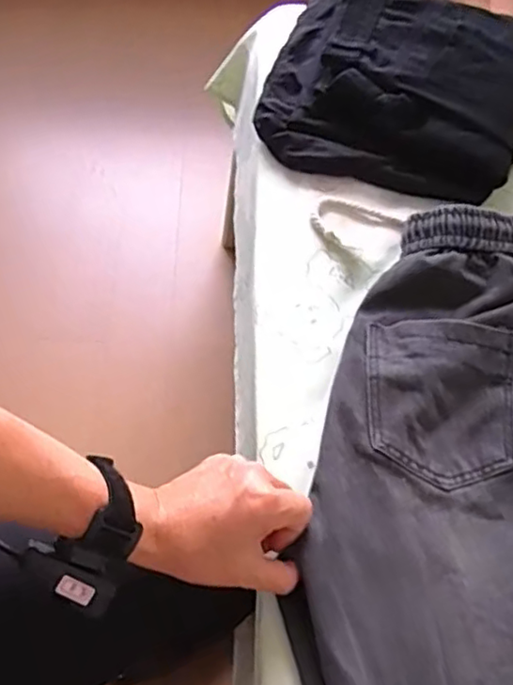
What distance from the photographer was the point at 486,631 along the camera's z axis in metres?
0.483

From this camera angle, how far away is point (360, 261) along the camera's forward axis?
0.670m

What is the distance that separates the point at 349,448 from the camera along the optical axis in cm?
53.4

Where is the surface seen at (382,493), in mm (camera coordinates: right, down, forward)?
(102, 122, 519)

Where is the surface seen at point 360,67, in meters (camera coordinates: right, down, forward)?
(0.121, -0.323, 0.754)

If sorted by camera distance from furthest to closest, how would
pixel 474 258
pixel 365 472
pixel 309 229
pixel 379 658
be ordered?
1. pixel 309 229
2. pixel 474 258
3. pixel 365 472
4. pixel 379 658

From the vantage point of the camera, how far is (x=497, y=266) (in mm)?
627

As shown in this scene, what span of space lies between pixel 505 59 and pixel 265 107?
0.962 feet

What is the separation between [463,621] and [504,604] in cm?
3.5

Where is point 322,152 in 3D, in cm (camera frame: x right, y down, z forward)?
(7.5, -21.6, 72.7)

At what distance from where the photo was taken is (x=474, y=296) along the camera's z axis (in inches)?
24.31

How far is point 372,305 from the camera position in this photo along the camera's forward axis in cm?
62.1

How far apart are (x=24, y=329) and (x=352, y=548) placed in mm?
995

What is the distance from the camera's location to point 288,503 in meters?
0.450

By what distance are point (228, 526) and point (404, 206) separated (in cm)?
44.8

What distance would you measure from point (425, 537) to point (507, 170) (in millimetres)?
429

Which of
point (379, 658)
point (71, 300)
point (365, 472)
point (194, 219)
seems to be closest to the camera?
point (379, 658)

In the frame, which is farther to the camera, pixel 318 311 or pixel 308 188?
pixel 308 188

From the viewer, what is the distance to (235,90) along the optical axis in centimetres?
103.6

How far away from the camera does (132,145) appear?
86.64 inches

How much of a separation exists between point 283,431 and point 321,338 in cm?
10.6

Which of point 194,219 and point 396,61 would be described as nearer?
point 396,61

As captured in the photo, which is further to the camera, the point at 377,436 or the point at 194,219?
the point at 194,219
